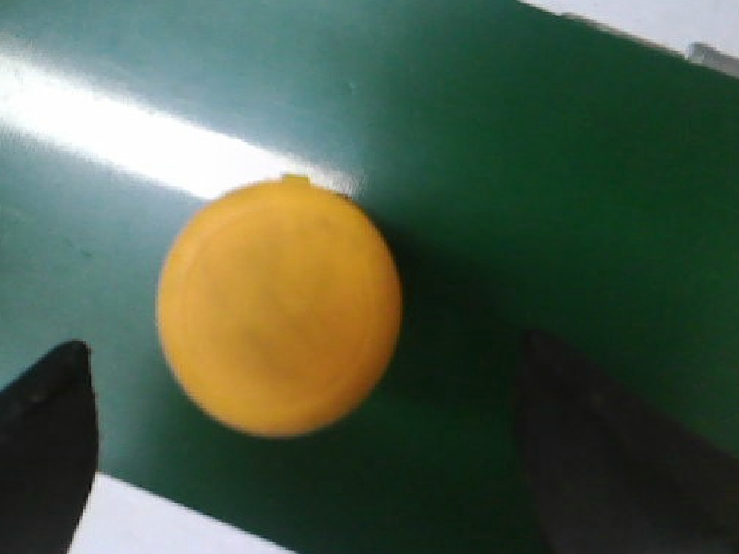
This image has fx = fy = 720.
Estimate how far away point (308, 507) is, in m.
0.18
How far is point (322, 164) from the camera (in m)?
0.18
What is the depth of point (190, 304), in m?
0.13
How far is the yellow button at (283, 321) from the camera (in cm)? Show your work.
True size ≈ 4.5 cm
Endpoints: (240, 191), (318, 427)
Size in pixels = √((318 - 240)² + (427 - 191)²) = 249 px
Distance = focal length × true size / size in pixels = 720 × 4.5 / 249 = 13.0 cm
